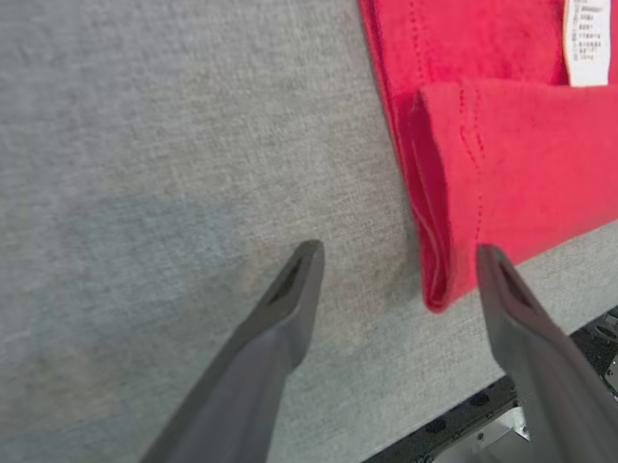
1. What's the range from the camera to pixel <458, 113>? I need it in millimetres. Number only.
108
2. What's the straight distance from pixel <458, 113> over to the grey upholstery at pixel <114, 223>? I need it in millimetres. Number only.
96
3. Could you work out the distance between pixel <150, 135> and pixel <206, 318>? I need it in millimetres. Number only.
49
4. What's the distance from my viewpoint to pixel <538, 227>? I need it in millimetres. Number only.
126
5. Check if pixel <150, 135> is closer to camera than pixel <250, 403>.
No
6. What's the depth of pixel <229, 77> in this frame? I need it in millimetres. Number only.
104
